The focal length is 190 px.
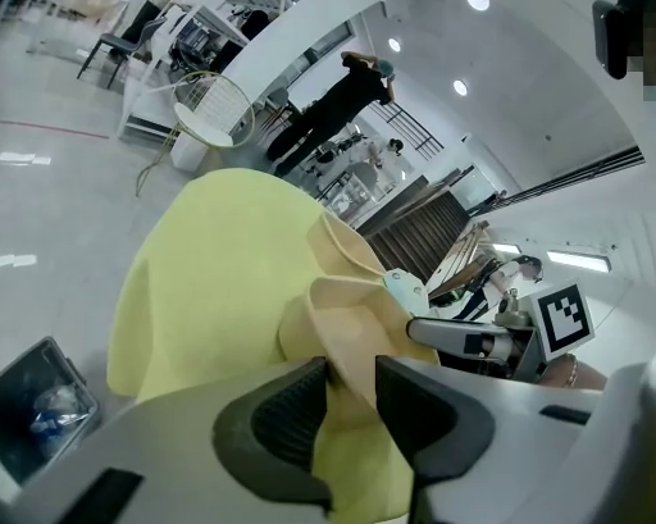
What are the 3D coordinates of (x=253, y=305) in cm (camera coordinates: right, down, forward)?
(-6.0, 3.5, 15.0)

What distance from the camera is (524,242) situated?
2744mm

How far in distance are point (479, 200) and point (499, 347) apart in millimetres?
7174

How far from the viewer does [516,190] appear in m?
4.369

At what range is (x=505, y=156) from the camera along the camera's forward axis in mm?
4126

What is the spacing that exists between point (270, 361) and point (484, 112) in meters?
7.420

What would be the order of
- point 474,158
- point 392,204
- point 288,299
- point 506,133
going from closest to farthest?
point 288,299
point 392,204
point 506,133
point 474,158

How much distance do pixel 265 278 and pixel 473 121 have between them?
771.3 cm

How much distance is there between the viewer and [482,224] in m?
3.586

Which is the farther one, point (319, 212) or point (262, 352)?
point (319, 212)

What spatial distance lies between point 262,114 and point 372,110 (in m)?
4.511

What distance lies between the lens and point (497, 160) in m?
4.466

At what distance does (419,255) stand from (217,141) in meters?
3.238

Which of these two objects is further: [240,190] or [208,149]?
[208,149]

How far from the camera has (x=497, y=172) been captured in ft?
15.469

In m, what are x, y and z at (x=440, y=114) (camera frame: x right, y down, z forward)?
(3.644, -5.050, 4.954)

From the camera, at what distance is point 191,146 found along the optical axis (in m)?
1.167

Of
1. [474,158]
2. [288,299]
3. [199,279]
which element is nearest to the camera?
[199,279]

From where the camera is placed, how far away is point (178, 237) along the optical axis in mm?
132

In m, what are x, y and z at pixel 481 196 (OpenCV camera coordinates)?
(4.964, -2.200, 5.039)

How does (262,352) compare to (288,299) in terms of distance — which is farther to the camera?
(288,299)

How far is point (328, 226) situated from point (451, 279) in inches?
101.20

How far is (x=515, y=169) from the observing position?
4.035 metres
